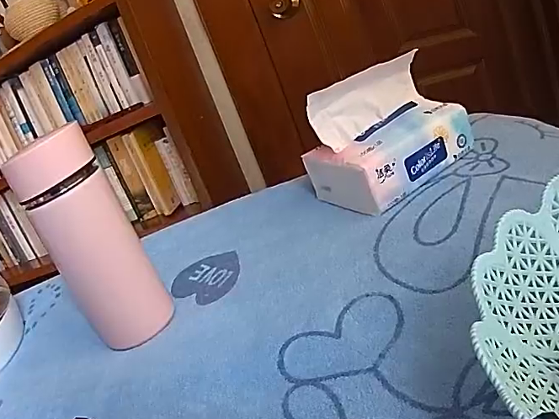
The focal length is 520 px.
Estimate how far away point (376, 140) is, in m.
0.410
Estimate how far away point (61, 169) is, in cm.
30.3
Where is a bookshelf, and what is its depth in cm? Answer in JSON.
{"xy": [181, 106], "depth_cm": 104.6}
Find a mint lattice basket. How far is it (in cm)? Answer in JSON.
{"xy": [545, 284], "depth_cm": 23.0}
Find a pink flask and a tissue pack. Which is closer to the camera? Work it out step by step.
Pink flask: at (59, 182), depth ≈ 30.4 cm
Tissue pack: at (410, 140), depth ≈ 40.7 cm
Depths: 30.4 < 40.7
Closer to the camera: pink flask
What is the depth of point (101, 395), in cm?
32.1
